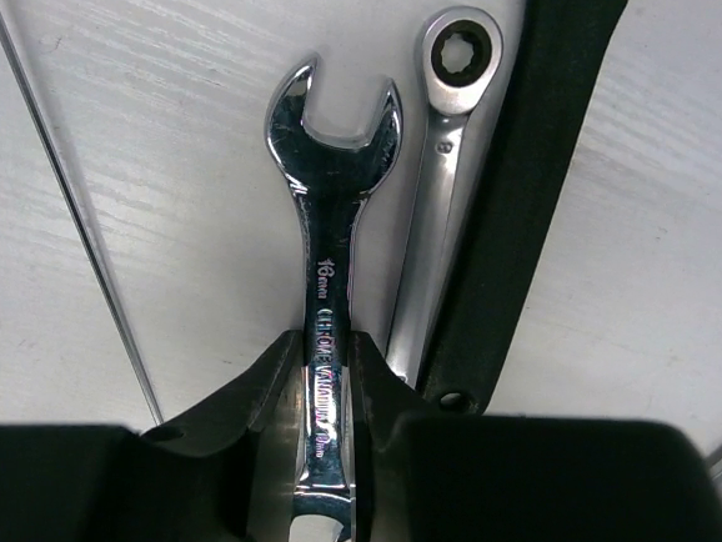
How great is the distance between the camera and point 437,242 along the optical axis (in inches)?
5.19

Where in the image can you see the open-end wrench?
(327, 191)

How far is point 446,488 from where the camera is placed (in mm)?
31

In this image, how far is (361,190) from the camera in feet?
0.400

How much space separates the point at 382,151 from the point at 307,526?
0.147m

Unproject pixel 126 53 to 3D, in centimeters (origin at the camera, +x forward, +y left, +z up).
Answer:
(10.7, 5.2, 4.9)

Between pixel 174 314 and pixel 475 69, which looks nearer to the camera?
pixel 475 69

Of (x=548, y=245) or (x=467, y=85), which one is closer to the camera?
(x=467, y=85)

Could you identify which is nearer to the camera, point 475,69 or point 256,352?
point 475,69

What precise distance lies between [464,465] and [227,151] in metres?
0.104

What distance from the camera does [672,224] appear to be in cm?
13.9

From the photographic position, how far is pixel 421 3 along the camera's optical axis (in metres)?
0.108

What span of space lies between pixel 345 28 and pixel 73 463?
10.4cm

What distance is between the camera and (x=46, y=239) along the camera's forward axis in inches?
4.91

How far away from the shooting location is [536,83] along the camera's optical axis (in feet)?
0.367

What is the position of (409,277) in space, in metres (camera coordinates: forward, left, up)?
(0.137, -0.013, -0.002)

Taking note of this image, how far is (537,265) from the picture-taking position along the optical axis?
0.141m

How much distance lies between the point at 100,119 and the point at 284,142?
0.044 meters

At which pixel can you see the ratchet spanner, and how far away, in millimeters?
(440, 166), 122 millimeters
